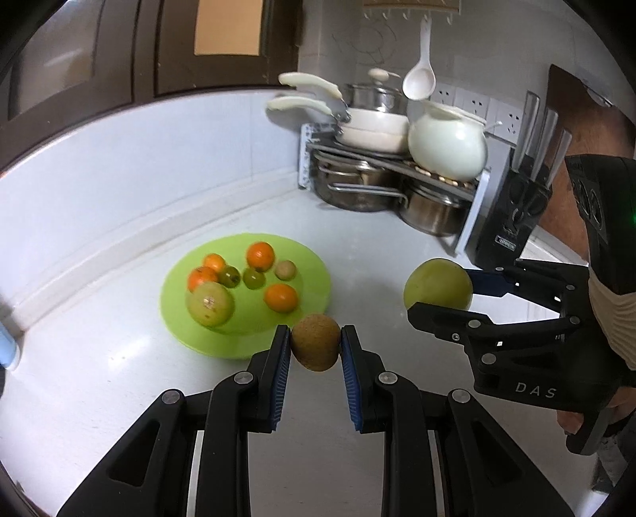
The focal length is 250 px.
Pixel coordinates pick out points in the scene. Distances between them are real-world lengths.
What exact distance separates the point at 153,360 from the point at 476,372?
0.949 feet

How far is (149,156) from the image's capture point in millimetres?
299

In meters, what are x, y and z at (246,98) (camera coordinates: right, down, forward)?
(-0.133, -0.328, 0.371)

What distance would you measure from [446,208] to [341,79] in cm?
40.4

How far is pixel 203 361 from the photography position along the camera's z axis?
0.227 m

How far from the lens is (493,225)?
1.126 ft

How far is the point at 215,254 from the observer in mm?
315

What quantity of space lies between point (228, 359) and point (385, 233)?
1.157ft

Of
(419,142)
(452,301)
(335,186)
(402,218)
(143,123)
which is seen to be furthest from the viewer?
(402,218)

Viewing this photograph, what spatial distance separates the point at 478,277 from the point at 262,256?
0.250 metres

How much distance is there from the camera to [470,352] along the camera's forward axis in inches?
3.85

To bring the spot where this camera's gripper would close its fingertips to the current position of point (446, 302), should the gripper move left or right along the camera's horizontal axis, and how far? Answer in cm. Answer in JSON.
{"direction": "right", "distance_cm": 8.2}

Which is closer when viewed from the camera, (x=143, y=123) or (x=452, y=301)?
(x=452, y=301)

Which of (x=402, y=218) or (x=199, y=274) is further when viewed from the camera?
(x=402, y=218)

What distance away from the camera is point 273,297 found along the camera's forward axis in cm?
27.1

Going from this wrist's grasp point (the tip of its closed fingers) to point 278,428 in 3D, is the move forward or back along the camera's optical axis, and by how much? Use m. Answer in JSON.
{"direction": "forward", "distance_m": 0.052}

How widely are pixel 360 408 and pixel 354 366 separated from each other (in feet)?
0.061

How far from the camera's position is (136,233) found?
332 mm

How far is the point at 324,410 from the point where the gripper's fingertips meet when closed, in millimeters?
118

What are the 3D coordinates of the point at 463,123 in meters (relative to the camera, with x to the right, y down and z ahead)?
(0.237, -0.235, 0.286)

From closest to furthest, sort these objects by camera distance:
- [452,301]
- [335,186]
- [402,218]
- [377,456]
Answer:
[452,301]
[377,456]
[335,186]
[402,218]

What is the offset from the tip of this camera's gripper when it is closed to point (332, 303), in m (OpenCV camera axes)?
(0.022, 0.007, 0.175)

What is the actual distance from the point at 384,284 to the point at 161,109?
0.447 m

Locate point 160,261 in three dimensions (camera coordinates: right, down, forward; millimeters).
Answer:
(-256, -13, 345)

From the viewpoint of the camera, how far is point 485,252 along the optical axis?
0.368 m

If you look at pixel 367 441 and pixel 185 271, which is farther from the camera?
pixel 185 271

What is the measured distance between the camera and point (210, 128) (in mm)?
357
